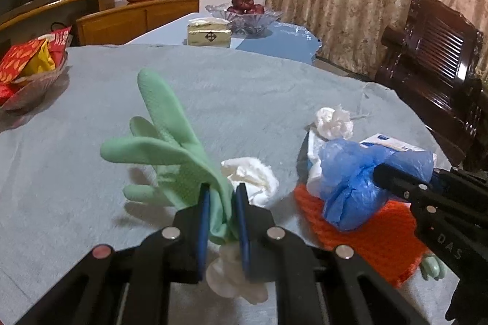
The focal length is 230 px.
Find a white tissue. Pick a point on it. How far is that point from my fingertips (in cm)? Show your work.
Where the fingertips would meet: pixel (222, 195), depth ≈ 13.1 cm
White tissue: pixel (261, 183), depth ≈ 19.4 cm
Ahead = object depth - fingertip depth = 19.4 - 13.1 = 6.3 cm
Right of the fingertips ≈ 3.4 cm
Down from the fingertips ≈ 0.6 cm
Total distance = √(ahead² + right² + down²) = √(6.3² + 3.4² + 0.6²) = 7.2 cm
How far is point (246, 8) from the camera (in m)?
0.670
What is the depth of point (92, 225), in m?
0.190
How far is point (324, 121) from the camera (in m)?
0.283
